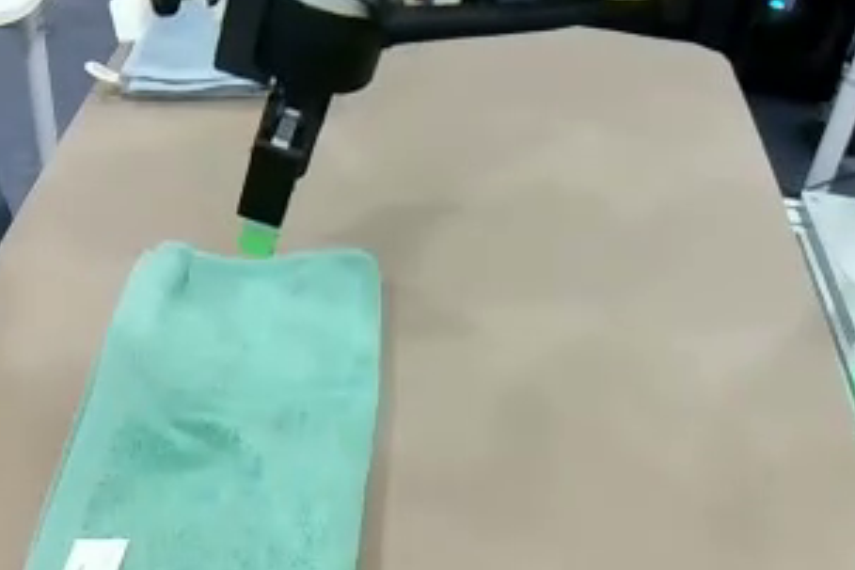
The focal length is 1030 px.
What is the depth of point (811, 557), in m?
0.550
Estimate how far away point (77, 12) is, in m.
2.878
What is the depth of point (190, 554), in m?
0.527
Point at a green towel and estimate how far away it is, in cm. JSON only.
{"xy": [218, 455], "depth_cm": 57.5}
